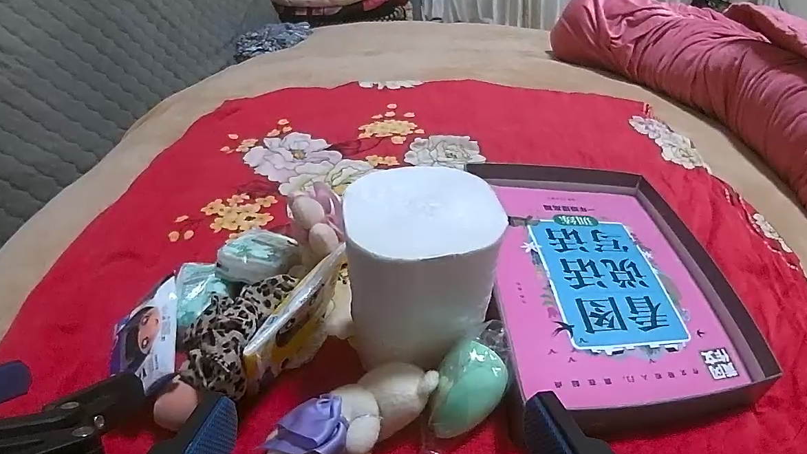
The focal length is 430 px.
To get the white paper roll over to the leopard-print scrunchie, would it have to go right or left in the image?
Left
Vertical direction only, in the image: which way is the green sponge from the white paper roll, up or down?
Down
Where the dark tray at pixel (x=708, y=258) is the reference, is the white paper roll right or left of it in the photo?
Left
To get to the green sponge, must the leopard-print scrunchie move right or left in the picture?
Right
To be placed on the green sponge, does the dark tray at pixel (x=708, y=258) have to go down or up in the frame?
Down
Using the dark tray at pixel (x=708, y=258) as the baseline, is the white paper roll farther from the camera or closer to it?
Closer
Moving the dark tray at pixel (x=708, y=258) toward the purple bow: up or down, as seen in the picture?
Down
